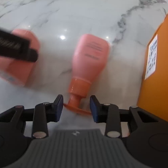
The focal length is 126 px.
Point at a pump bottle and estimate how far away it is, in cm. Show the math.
Pixel: (89, 59)
Edges: (73, 111), (97, 36)
Span in the image = √((97 - 73)² + (111 - 36)²) = 79 px
Actual span ≈ 9.1 cm
Depth = focal length · actual span / span in the image = 126 · 9.1 / 79 = 14.5 cm
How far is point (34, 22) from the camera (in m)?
0.25
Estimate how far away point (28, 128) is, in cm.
14.8
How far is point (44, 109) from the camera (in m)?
0.09
